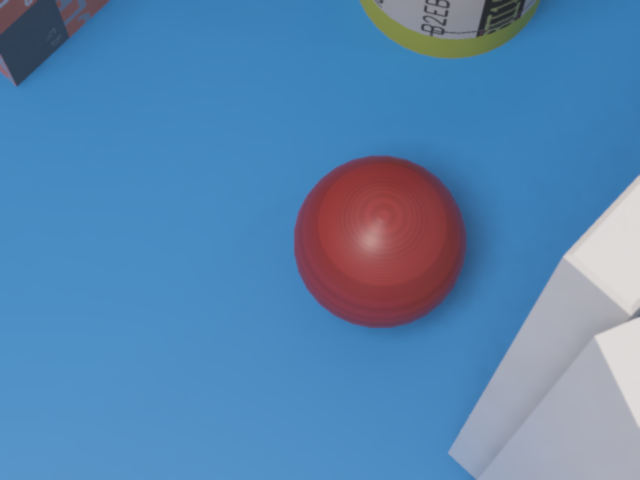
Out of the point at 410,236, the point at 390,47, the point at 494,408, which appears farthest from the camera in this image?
the point at 390,47

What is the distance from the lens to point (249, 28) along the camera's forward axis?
468 millimetres

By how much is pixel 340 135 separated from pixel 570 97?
0.247 ft

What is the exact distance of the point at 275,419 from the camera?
43.1 cm

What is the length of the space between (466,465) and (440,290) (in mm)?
53

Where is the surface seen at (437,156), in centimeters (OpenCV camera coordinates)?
(3.7, -2.6, 45.5)

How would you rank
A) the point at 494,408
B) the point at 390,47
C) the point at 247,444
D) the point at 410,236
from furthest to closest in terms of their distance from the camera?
the point at 390,47 > the point at 247,444 > the point at 410,236 > the point at 494,408

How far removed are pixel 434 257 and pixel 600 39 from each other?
0.11 metres

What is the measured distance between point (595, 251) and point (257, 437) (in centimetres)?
22.0

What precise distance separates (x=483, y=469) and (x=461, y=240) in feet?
0.21

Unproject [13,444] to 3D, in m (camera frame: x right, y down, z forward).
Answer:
(-0.091, 0.061, 0.428)

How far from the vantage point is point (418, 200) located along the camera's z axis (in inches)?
15.76

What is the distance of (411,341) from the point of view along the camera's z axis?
1.436 feet

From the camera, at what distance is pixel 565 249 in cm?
44.6

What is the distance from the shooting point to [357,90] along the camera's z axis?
0.46 meters

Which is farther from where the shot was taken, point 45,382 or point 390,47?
point 390,47

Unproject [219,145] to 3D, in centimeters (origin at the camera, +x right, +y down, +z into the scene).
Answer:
(-3.2, -3.0, 45.6)

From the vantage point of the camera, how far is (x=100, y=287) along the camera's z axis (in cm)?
44.2

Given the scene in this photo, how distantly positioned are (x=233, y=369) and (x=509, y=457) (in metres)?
0.13

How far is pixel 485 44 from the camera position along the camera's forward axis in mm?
459

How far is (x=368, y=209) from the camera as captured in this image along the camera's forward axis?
397 mm

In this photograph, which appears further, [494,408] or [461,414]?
[461,414]

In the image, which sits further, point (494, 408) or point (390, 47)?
point (390, 47)
